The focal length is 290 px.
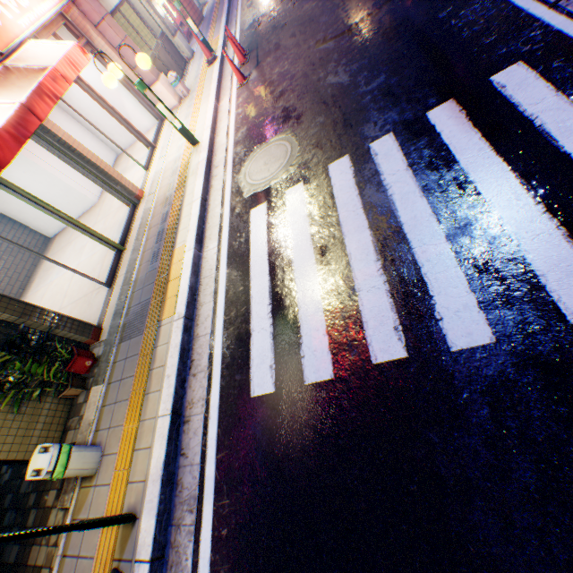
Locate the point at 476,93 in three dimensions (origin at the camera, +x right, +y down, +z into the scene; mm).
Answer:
(2386, -2420, 3594)

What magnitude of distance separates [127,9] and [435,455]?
15841mm

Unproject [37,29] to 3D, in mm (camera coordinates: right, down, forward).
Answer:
(-5276, -5447, 6062)

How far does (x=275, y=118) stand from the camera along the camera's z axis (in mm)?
6156

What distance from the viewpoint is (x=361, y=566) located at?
2178 millimetres

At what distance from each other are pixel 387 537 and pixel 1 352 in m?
5.28

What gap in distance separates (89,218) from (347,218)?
30.9ft

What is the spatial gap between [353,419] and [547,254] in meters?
2.21

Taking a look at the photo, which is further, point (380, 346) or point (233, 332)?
point (233, 332)

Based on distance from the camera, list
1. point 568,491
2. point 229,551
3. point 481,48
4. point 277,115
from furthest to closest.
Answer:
point 277,115 → point 481,48 → point 229,551 → point 568,491

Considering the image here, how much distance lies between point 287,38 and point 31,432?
10.5 metres

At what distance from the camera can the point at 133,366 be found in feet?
14.8

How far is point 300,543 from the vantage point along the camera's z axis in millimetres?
2453

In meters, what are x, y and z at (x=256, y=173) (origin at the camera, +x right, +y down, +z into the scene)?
(-0.58, -2.20, 5.56)

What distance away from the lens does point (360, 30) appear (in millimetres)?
5895

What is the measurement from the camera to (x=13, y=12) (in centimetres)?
567

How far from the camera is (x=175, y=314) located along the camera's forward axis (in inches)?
178

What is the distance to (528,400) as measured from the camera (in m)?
2.10

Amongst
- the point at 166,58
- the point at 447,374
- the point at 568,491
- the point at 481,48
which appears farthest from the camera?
the point at 166,58

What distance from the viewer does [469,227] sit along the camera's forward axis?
114 inches

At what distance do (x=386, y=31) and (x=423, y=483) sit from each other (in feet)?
23.2

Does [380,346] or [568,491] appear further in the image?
[380,346]

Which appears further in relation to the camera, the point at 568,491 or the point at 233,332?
the point at 233,332
